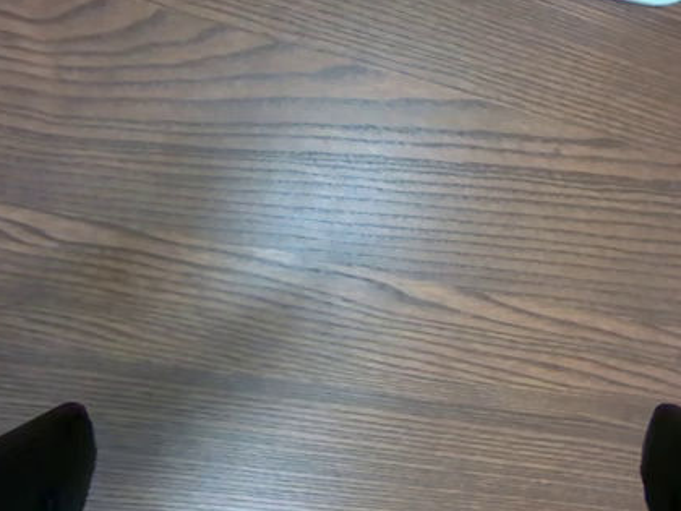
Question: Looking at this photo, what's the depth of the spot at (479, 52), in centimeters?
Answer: About 32.9 cm from the camera.

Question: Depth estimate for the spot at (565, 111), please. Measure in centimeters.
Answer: It's 34.4 cm away.

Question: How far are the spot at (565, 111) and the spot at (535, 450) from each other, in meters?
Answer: About 0.227 m, straight-line.

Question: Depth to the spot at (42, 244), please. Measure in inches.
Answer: That's 11.0 in.

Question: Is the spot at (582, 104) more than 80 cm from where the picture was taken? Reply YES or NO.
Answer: NO

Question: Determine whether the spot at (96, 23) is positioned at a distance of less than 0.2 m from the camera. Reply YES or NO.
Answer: NO

